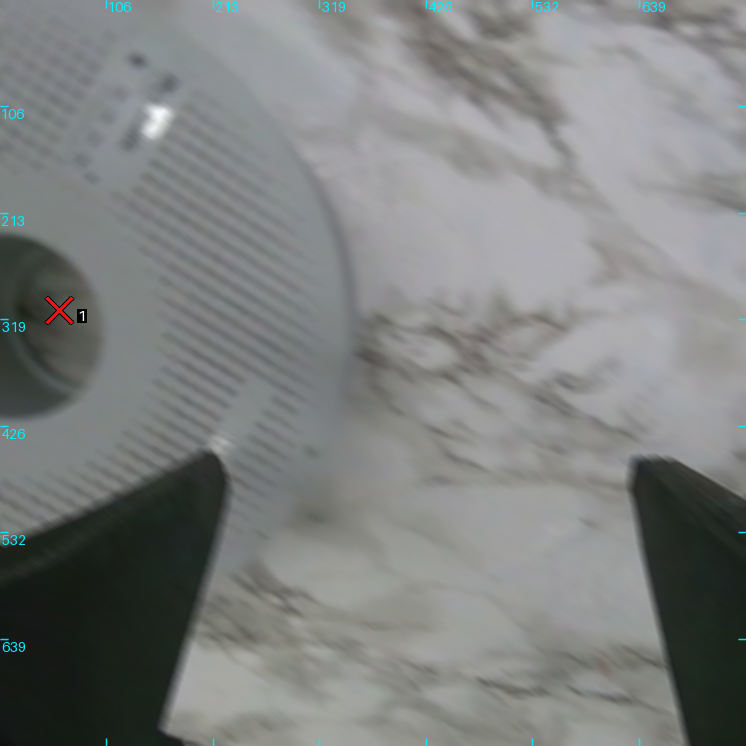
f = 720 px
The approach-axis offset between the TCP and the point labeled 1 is 11.6 cm.
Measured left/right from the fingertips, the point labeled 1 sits 14.9 cm left.
